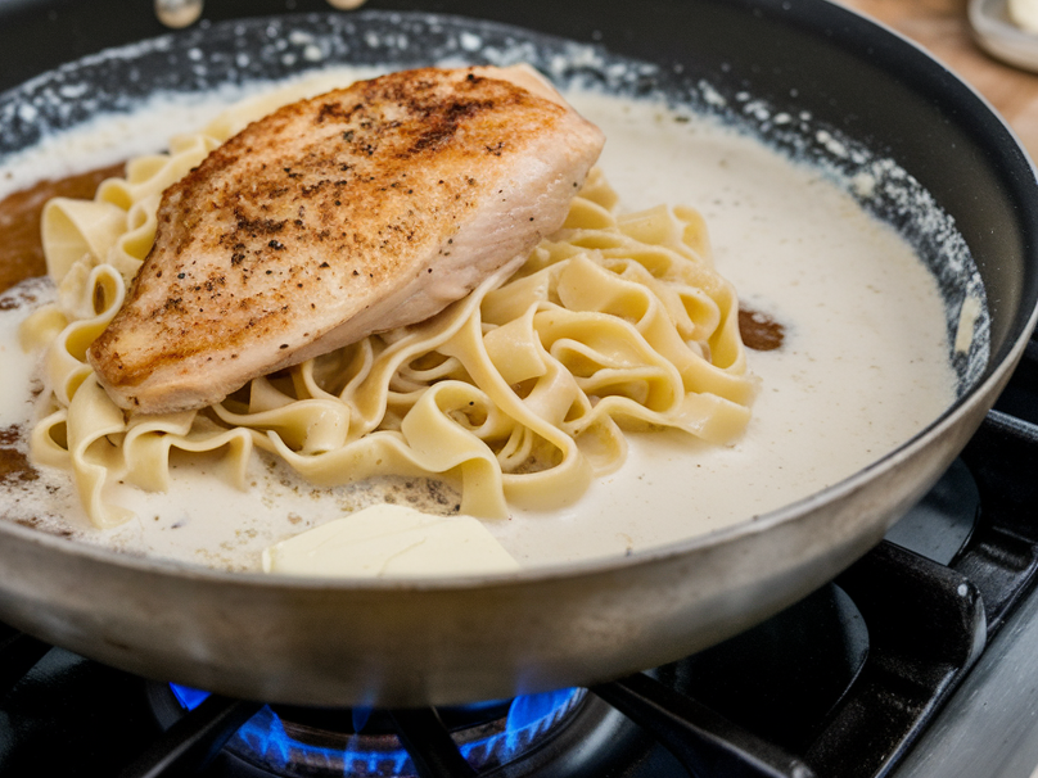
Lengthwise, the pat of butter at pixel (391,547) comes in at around 5.3 cm.
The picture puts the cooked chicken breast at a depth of 56.3 cm.
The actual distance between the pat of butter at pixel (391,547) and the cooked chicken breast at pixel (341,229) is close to 9.3 cm.
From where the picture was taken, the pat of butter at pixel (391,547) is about 50.0 cm away.
